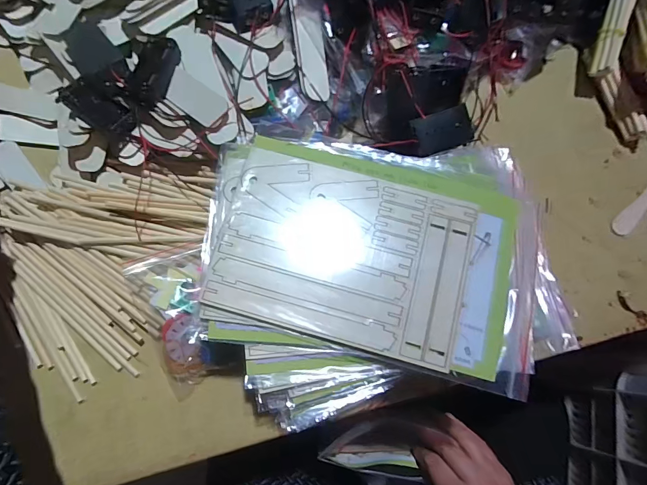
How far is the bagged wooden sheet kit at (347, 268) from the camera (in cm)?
27.8
